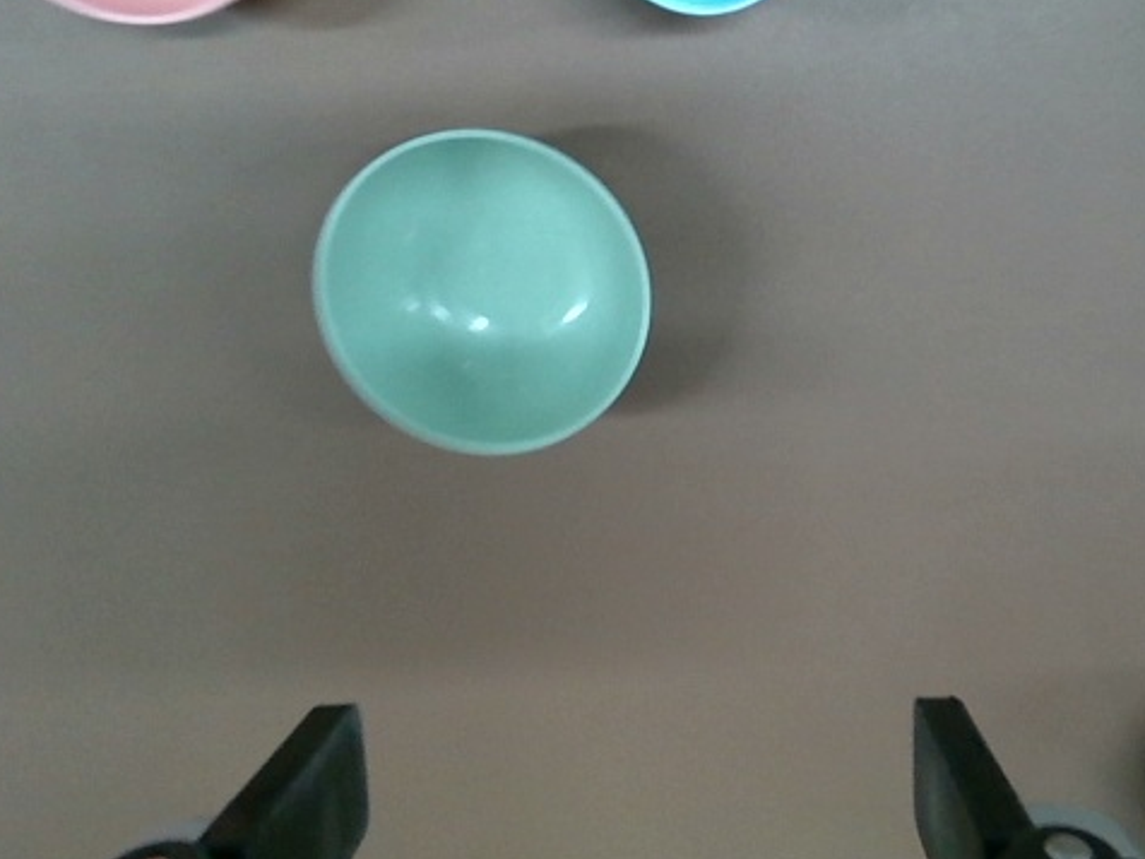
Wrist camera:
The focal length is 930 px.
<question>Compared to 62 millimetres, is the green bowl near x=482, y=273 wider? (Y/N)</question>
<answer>Y</answer>
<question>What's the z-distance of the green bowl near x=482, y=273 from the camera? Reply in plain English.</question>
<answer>The green bowl near x=482, y=273 is at a depth of 414 millimetres.</answer>
